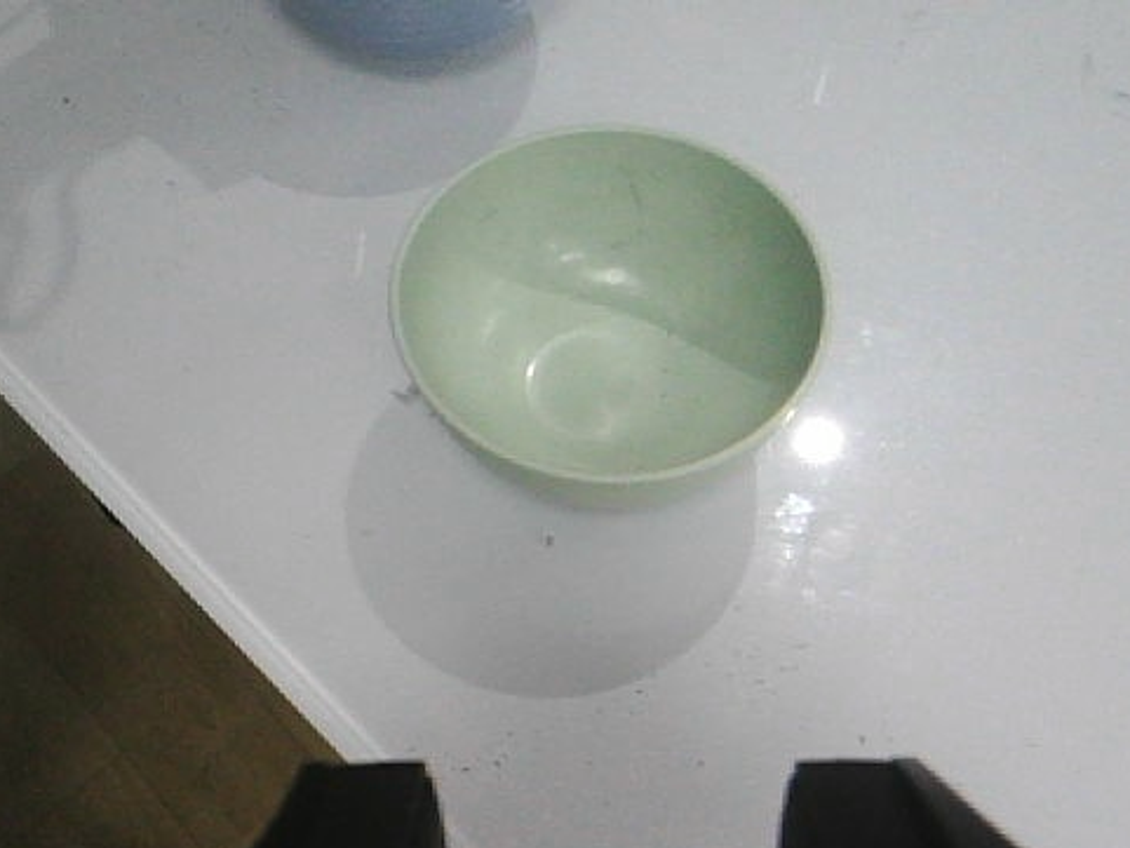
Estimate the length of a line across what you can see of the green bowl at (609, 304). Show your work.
True size ≈ 13.1 cm
Edge pixels: (415, 225), (802, 389)
Apparent size = √((802 − 415)² + (389 − 225)²) = 420 px
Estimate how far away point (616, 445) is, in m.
0.399
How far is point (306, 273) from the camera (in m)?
0.430
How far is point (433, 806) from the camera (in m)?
0.106
